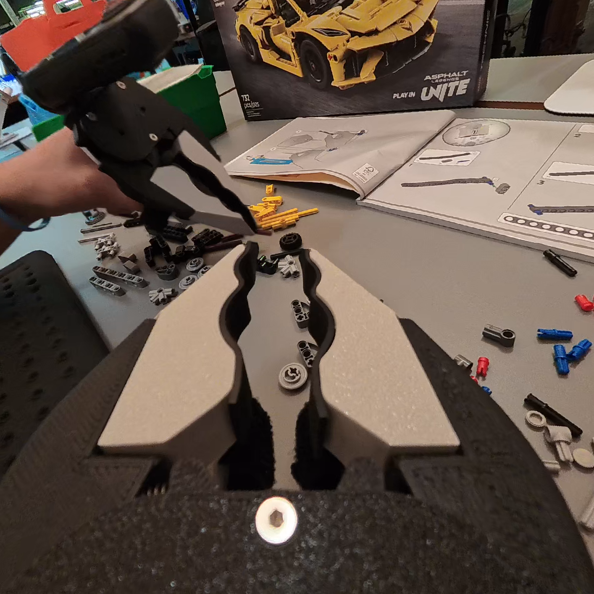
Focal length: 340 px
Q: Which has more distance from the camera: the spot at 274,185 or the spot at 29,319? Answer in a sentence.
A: It's the spot at 274,185.
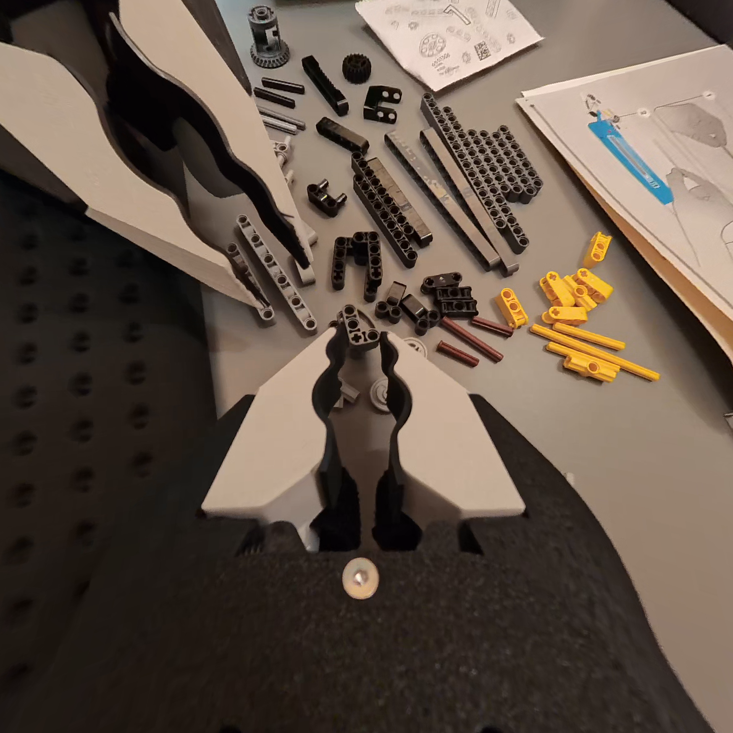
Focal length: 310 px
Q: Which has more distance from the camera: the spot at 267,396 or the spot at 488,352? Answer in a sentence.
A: It's the spot at 488,352.
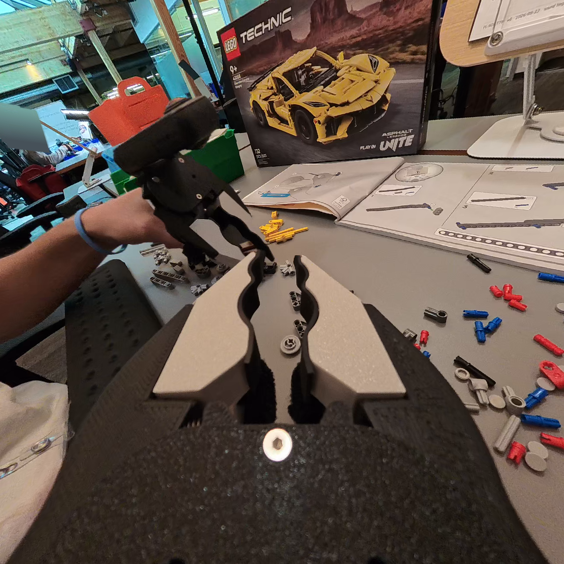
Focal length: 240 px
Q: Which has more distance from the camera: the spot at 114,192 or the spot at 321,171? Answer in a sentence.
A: It's the spot at 114,192.
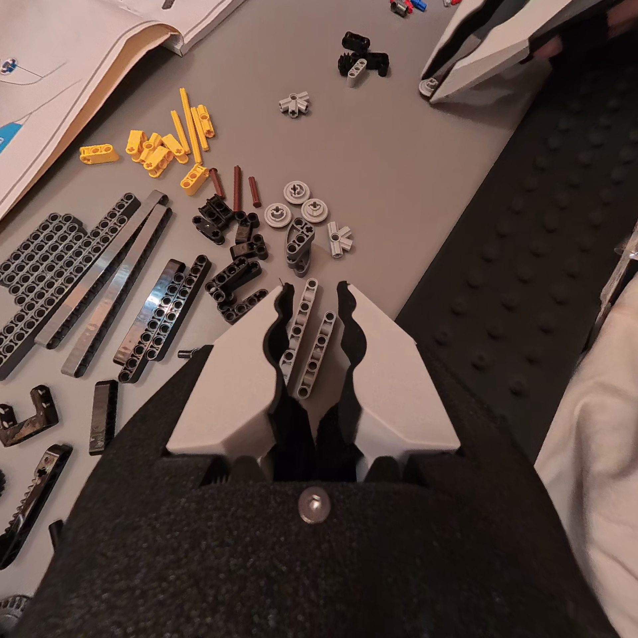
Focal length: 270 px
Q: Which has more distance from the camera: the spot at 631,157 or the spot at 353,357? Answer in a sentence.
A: It's the spot at 631,157.
